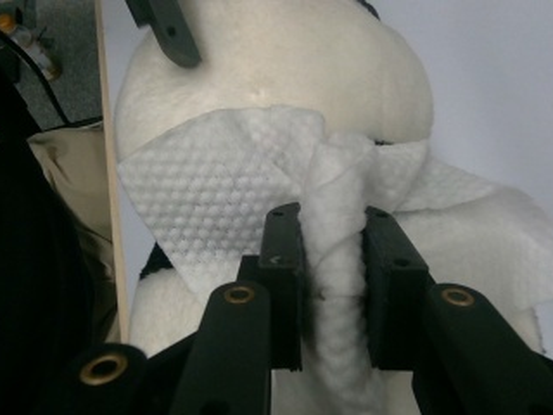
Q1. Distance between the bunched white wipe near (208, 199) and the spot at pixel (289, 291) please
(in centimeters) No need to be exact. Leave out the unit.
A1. 5

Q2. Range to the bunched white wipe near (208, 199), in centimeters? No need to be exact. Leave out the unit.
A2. 12

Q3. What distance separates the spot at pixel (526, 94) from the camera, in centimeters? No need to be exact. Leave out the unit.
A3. 25

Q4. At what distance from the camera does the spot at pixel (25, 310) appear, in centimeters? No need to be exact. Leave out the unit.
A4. 28

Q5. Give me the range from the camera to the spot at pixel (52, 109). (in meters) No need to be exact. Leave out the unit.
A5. 1.09

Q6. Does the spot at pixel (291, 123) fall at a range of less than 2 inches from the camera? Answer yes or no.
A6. no

